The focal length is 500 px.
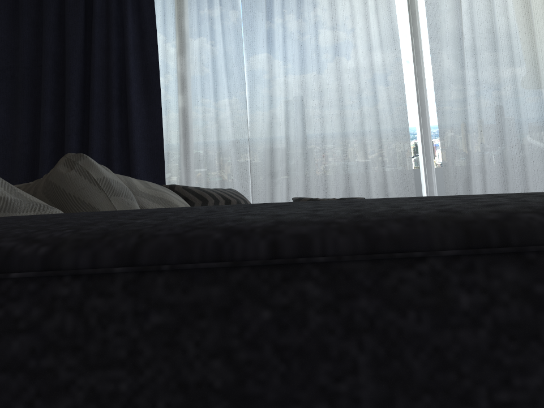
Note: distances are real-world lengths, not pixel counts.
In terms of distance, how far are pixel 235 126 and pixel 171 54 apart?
2.44ft

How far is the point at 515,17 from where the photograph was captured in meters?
3.36

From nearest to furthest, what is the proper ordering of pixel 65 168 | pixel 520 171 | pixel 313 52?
pixel 65 168
pixel 520 171
pixel 313 52

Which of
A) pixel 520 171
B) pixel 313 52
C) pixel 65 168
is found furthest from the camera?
pixel 313 52

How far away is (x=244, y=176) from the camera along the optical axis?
3486 mm

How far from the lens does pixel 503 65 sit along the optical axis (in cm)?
334

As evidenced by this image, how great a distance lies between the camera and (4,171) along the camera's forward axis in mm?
3574

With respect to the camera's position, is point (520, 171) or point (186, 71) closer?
point (520, 171)

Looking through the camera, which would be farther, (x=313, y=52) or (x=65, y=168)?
(x=313, y=52)

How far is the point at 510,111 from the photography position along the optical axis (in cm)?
331

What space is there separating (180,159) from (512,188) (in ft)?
7.41

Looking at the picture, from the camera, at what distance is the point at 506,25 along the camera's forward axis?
3313mm

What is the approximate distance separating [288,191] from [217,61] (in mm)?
1068

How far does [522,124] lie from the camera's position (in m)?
3.28

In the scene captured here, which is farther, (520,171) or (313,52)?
(313,52)

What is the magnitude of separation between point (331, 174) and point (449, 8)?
4.64 ft

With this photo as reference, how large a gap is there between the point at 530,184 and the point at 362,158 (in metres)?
1.09

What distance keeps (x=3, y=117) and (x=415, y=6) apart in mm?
3097

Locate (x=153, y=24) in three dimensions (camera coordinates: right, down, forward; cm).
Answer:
(-86, -130, 353)

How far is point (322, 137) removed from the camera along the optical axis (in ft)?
11.3

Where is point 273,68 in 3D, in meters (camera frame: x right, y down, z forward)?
(0.01, -0.95, 3.45)

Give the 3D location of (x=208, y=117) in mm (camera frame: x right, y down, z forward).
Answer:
(-458, -619, 3536)

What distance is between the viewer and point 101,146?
3518 mm
